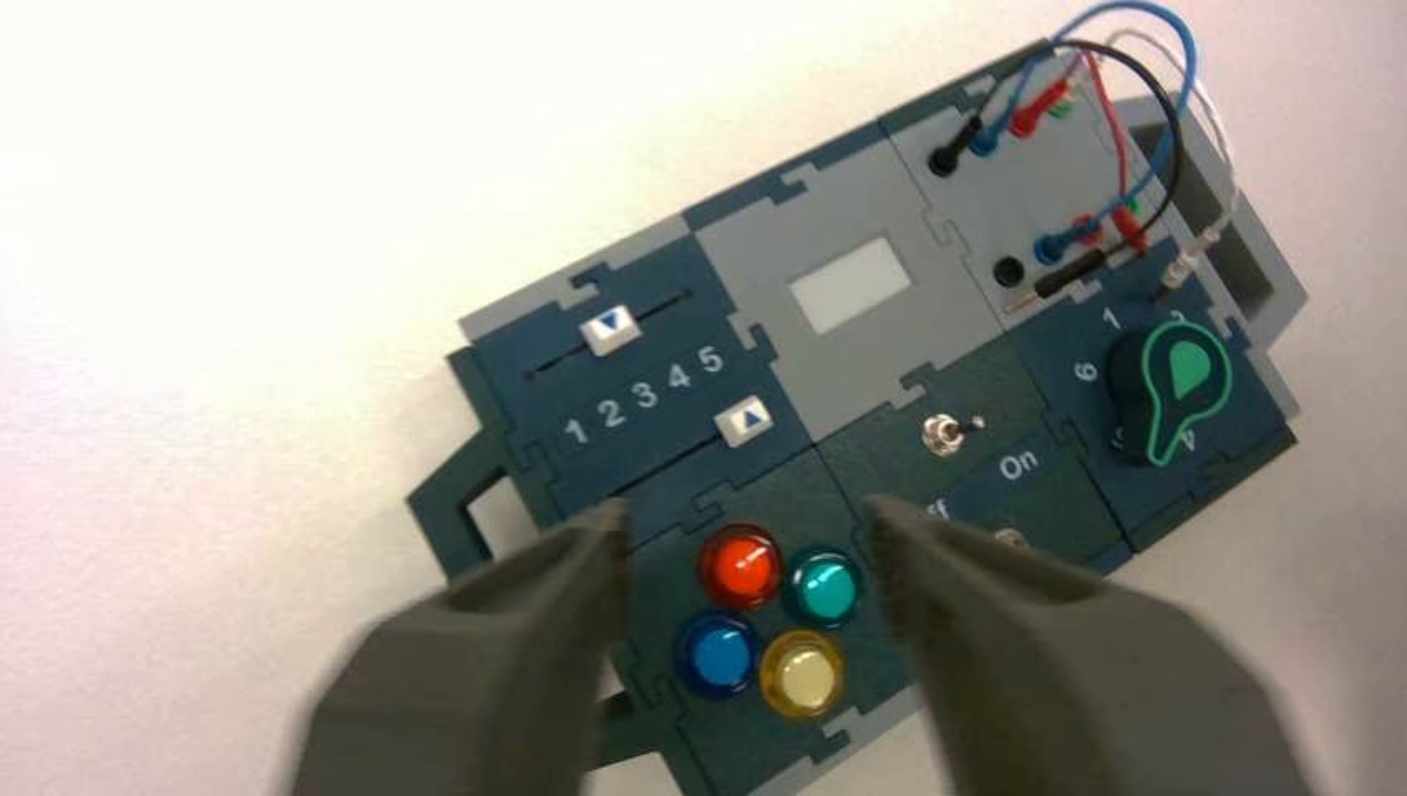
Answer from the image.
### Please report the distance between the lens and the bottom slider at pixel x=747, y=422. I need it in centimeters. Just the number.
27.2

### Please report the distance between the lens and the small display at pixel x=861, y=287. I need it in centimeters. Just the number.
30.2

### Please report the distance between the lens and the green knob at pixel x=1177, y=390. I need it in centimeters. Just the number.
29.2

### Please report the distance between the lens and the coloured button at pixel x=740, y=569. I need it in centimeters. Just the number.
26.7

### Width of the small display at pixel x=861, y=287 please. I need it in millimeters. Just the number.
26

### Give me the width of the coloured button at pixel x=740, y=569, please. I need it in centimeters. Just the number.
3.2

